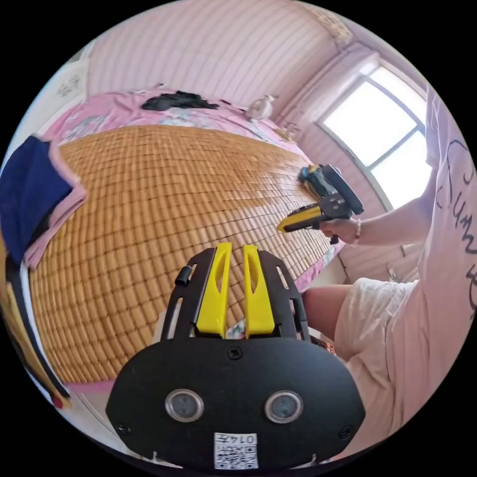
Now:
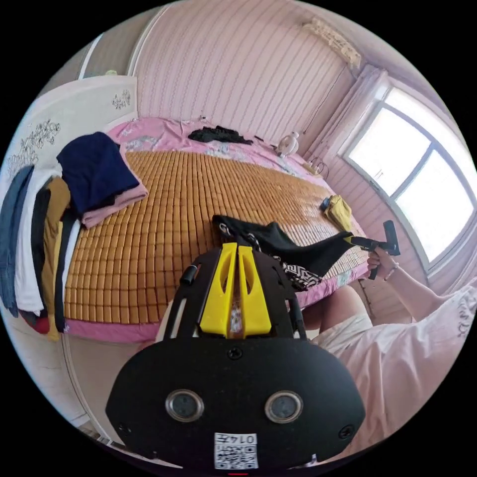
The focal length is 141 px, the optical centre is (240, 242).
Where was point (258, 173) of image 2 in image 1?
[228, 142]
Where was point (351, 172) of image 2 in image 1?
[326, 139]
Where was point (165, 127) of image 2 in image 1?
[115, 102]
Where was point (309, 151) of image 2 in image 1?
[281, 115]
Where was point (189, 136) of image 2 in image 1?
[142, 107]
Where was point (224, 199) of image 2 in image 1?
[188, 182]
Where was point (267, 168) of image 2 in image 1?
[237, 135]
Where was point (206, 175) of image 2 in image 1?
[162, 152]
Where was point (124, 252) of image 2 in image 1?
[75, 292]
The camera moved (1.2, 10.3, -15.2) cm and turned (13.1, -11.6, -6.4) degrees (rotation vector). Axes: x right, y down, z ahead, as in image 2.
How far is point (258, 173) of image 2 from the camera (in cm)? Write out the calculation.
In image 1: (228, 142)
Lens distortion: too large to triangulate
Estimated depth ≈ 111.2 cm
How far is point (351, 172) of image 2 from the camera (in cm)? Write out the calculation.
In image 1: (326, 139)
Lens distortion: too large to triangulate
Estimated depth ≈ 199.0 cm
